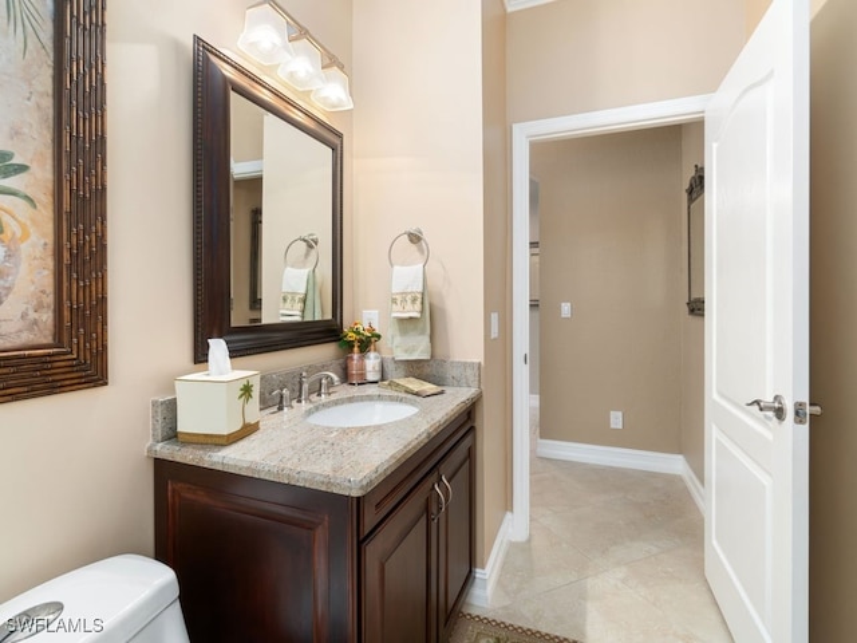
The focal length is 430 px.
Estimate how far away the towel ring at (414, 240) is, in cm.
178.9
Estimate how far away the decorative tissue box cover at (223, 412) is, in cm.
104.3
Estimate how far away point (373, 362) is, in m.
1.77
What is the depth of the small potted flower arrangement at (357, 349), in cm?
178.4
